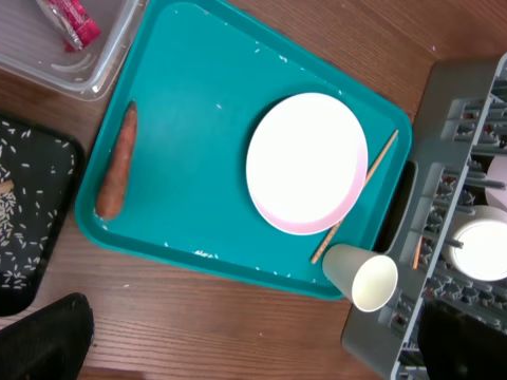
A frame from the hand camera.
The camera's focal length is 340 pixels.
What two moves in the plane at right angles to the fingers would put the TCP in line with the teal tray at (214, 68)? In centimeters, please. Just the number. Count right and up as positive.
-4.9, 2.5
60 centimeters forward along the gripper axis — would that still leave it short of the teal tray?
no
